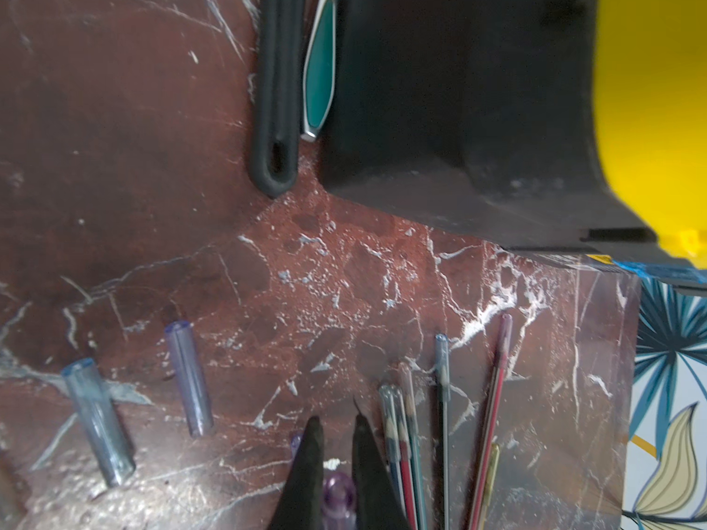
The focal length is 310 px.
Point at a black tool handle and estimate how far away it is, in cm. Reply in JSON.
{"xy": [276, 93], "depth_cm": 14.9}
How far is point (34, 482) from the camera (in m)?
0.112
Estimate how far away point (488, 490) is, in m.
0.276
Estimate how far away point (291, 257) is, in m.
0.171
